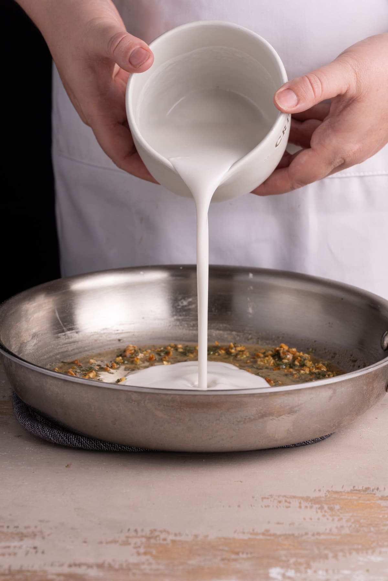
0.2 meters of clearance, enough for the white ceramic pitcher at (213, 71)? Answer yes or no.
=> Yes.
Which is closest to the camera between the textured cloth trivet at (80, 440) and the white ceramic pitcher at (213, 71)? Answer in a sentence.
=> That's the textured cloth trivet.
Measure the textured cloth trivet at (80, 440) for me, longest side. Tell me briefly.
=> 0.198 meters, roughly.
